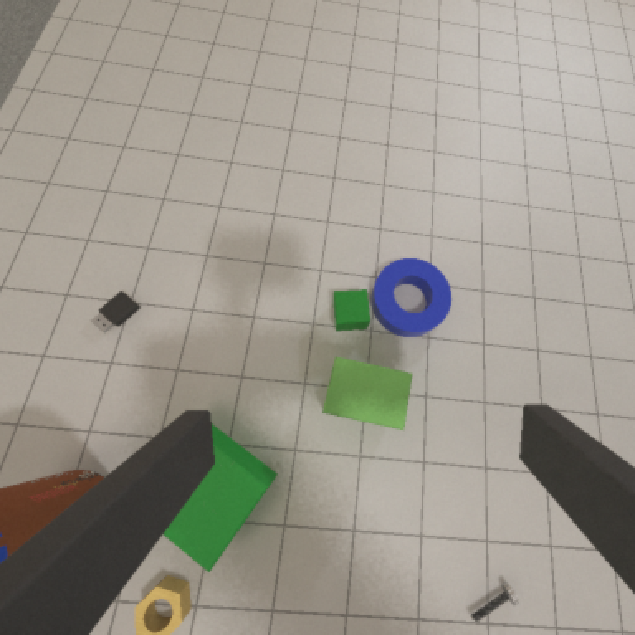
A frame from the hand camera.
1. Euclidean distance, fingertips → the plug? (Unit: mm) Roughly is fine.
232 millimeters
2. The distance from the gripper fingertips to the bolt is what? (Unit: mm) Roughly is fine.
201 millimeters
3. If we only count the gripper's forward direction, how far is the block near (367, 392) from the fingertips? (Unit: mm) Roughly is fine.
81 millimeters
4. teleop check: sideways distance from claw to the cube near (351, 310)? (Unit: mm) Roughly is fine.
left: 8 millimeters
